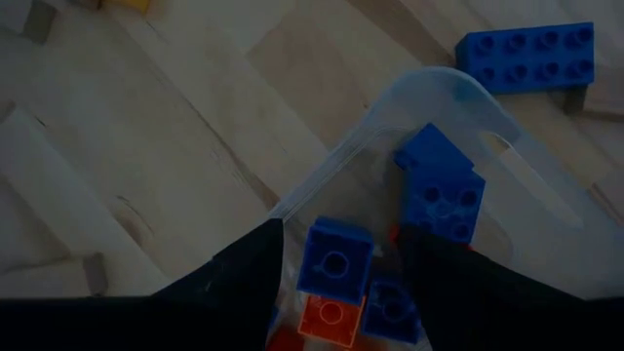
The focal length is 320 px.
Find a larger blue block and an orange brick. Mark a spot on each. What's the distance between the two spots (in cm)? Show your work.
Larger blue block: pixel (523, 59), depth: about 16.9 cm
Orange brick: pixel (330, 317), depth: about 17.7 cm
Gap in the image plane: about 17.6 cm
Depth gap = 17.7 - 16.9 = 0.8 cm
Distance = sqrt(gap in the image plane^2 + depth gap^2) = sqrt(17.6^2 + 0.8^2) = 17.6 cm
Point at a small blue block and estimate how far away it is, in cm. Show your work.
Location: (338, 243)
Edge pixels: (304, 253), (369, 267)
Size in pixels = sqrt((369 - 304)^2 + (267 - 253)^2) = 66 px
Physical size: about 3.2 cm
Distance from the camera = focal length * physical size / size in pixels = 320 * 3.2 / 66 = 15.5 cm
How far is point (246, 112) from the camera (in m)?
0.20
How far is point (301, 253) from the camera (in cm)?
20.4
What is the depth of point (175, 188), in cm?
20.8
